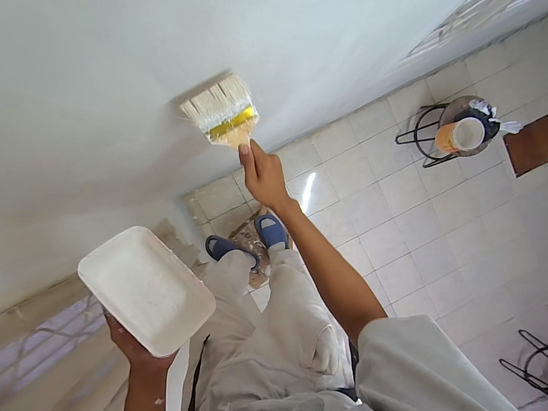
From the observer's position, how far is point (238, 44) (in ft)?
3.159

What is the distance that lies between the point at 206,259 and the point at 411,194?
1.521 m

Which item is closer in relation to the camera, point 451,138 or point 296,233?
point 296,233

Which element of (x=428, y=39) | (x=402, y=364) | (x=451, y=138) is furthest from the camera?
(x=451, y=138)

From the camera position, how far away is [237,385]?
0.445 metres

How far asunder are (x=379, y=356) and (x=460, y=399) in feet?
0.339

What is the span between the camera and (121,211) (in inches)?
44.73

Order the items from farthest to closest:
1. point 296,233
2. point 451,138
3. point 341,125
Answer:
point 341,125 > point 451,138 > point 296,233

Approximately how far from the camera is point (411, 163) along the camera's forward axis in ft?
6.342

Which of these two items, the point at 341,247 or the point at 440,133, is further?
the point at 341,247

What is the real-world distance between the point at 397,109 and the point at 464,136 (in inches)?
24.90

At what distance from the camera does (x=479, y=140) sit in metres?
1.362

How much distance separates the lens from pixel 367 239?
1.985 meters

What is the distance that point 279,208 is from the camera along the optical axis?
497mm

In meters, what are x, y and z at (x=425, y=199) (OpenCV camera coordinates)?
(1.130, -0.041, 1.965)

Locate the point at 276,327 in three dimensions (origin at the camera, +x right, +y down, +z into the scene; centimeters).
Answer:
(0.7, 27.6, 60.9)

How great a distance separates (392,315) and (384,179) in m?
1.122

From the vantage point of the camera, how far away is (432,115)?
5.868 feet

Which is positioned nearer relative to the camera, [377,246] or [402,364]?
[402,364]

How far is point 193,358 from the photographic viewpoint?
2.167 ft

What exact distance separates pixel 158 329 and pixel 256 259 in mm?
944

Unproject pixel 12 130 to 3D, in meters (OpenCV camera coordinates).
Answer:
(-0.531, -0.152, 0.600)

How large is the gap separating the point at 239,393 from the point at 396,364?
0.272m
